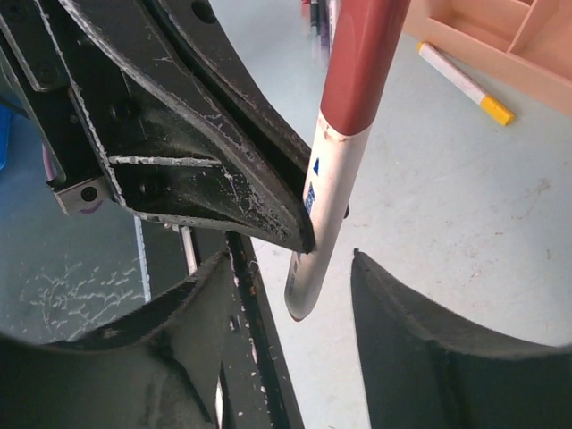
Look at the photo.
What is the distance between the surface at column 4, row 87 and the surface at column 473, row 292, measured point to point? 336 mm.
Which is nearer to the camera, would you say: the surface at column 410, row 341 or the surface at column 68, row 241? The surface at column 410, row 341.
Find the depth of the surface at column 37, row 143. 677 mm.
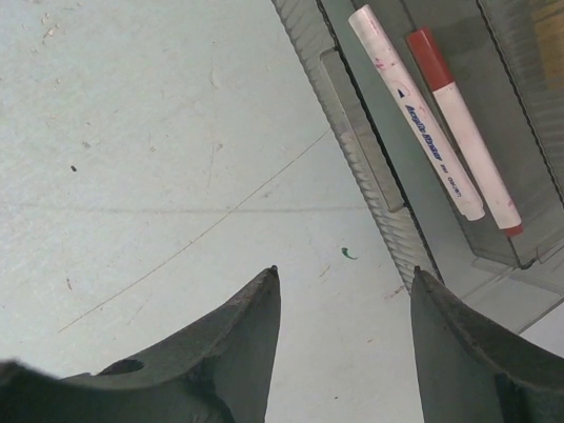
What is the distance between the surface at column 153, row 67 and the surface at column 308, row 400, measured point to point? 223 mm.
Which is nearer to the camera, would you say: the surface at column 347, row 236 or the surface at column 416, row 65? The surface at column 416, row 65.
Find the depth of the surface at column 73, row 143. 259 mm.
